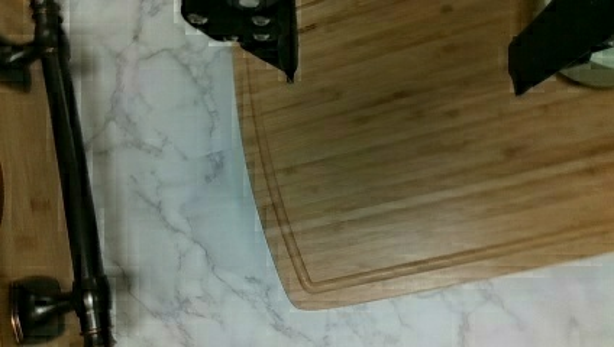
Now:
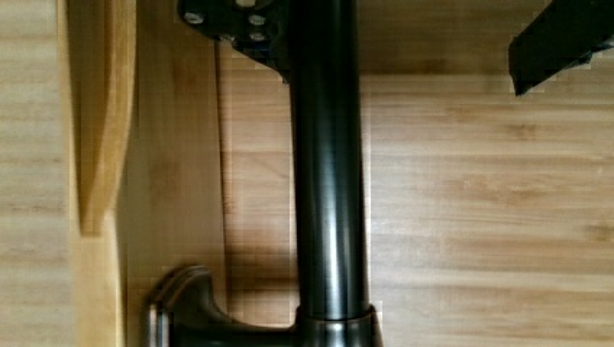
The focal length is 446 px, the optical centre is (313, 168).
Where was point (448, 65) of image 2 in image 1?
[406, 91]
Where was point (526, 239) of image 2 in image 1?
[472, 166]
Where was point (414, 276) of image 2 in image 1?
[419, 200]
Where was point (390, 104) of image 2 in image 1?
[383, 117]
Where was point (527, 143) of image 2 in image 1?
[458, 118]
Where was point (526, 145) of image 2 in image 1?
[457, 119]
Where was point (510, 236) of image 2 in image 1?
[463, 166]
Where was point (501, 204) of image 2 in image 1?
[454, 152]
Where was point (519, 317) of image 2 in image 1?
[481, 207]
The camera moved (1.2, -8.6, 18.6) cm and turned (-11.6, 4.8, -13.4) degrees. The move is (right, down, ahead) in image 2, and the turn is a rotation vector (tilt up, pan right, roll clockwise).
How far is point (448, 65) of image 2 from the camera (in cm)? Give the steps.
Match in image 1: (406, 91)
Lens distortion: small
With the camera's turn undone = (406, 91) rotated by (11.6, -4.8, 13.4) degrees = (398, 17)
Disparity in x = 398 - 448 = -50 px
Pixels from centre = 398 - 313 = 85 px
Depth = (focal length * move right - pixels from centre * move ahead) / disparity = (446 * 1.2 - 85 * 18.6) / (-50) = (535.2 - 1581) / (-50) = -1045.8 / (-50) = 20.9 cm
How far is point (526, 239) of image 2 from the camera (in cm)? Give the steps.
Match in image 1: (472, 166)
Lens distortion: small
With the camera's turn undone = (472, 166) rotated by (11.6, -4.8, 13.4) degrees = (440, 109)
Disparity in y = 109 - 239 = -130 px
Pixels from centre = 109 - 168 = -59 px
Depth = (focal length * move down - pixels from centre * move ahead) / disparity = (446 * (-8.6) - (-59) * 18.6) / (-130) = (-3835.6 - (-1097.4)) / (-130) = -2738.2 / (-130) = 21.1 cm
